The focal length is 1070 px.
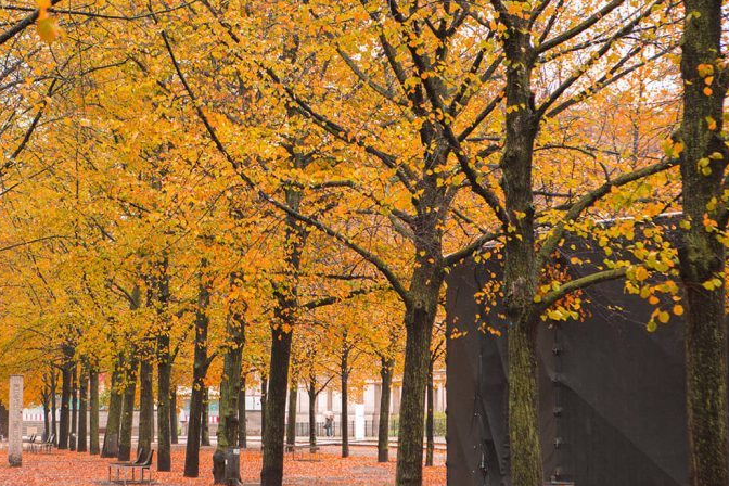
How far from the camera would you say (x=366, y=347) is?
3933 centimetres

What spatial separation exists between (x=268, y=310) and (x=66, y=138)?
5.11 meters

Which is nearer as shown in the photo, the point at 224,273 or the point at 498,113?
the point at 498,113

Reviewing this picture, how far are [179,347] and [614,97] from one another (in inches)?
634

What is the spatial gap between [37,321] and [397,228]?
1979 cm

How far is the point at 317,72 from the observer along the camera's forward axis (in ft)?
66.0

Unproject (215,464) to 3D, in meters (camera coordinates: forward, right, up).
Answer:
(25.62, -3.59, -5.35)

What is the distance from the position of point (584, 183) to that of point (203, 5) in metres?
7.92

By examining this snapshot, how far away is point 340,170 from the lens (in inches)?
700

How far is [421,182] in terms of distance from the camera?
1499cm

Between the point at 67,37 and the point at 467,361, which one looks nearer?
the point at 67,37

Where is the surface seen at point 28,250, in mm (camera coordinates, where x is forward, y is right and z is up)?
(21595, -6888, -145)

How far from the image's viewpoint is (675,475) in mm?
18845

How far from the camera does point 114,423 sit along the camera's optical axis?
38812 millimetres

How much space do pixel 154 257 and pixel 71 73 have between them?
11.0 m

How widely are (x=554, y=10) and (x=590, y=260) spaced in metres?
5.91

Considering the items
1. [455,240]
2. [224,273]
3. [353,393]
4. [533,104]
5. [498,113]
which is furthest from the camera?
[353,393]

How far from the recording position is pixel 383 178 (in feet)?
49.3

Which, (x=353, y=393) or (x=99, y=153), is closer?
(x=99, y=153)

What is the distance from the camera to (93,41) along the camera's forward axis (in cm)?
1794

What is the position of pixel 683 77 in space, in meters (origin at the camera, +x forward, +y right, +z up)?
(10.74, 3.14, 1.63)

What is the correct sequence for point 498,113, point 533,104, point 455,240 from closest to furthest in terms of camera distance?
point 533,104 < point 498,113 < point 455,240

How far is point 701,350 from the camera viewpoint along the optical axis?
1039 centimetres
